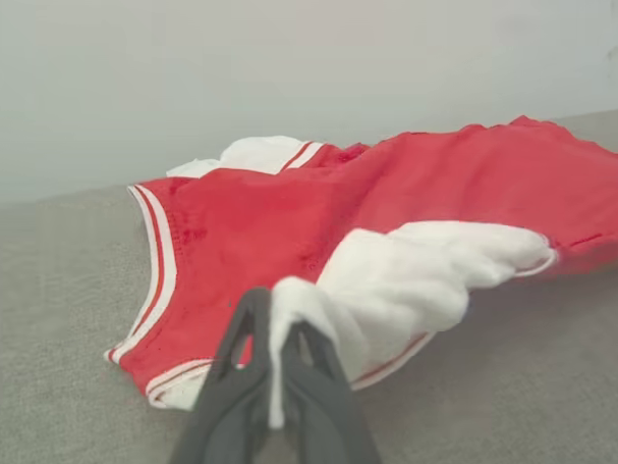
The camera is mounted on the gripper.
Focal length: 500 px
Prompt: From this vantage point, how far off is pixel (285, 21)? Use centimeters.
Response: 56.9 centimeters

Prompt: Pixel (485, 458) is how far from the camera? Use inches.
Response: 8.5 inches

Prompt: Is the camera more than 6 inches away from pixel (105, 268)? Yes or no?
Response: Yes

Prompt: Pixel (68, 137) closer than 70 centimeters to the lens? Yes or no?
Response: Yes

